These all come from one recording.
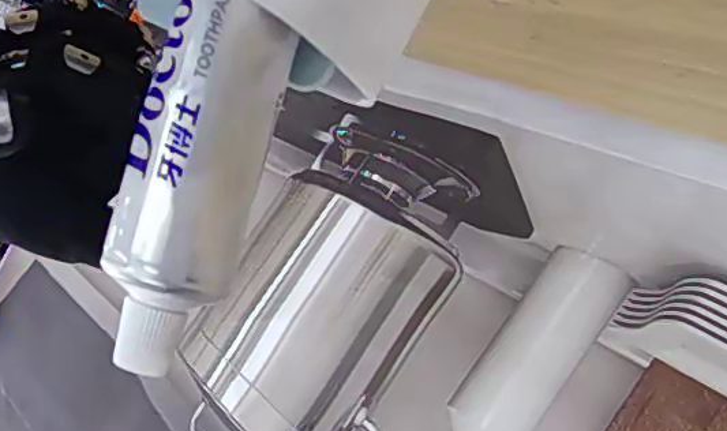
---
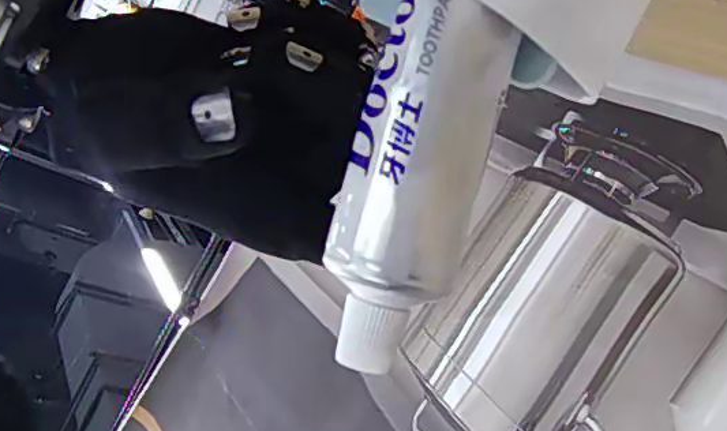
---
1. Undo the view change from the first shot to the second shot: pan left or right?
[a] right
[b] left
a
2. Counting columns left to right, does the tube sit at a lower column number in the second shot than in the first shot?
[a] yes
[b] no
b
